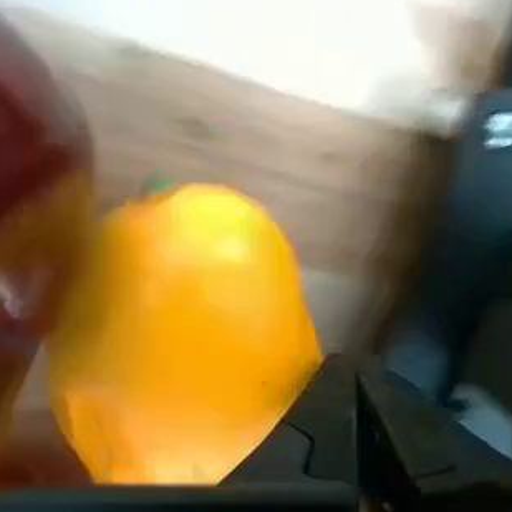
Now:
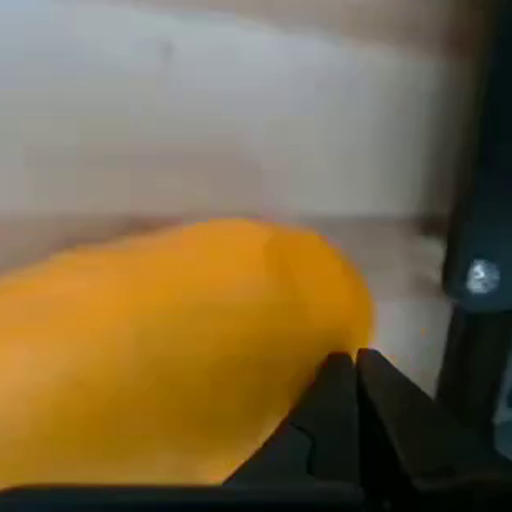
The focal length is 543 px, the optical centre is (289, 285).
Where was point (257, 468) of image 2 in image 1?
on the gripper
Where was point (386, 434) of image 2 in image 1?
on the gripper
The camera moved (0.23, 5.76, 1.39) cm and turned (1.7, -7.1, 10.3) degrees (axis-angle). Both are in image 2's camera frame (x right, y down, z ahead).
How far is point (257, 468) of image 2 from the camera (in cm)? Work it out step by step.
Same point in image 1: it moves with the camera, so can't triangulate
Depth by eye ~ 6.2 cm
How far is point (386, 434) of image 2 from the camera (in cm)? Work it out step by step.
Same point in image 1: it moves with the camera, so can't triangulate
Depth by eye ~ 7.3 cm
